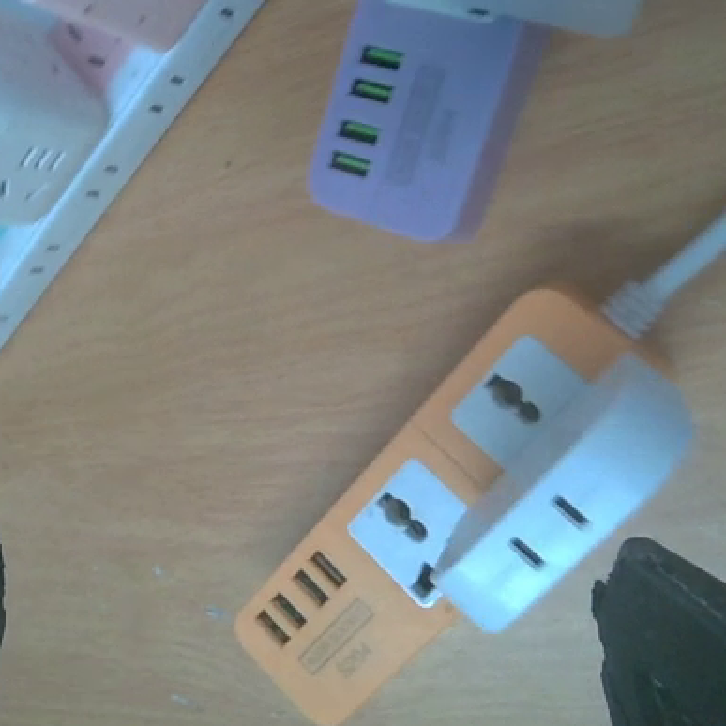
Looking at the image, the orange power strip is positioned relative to the white plug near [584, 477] in this vertical direction: down.
The horizontal direction the orange power strip must move in the image to reach the white plug is right.
Pushing the white plug to the orange power strip moves it, in depth from the camera, farther
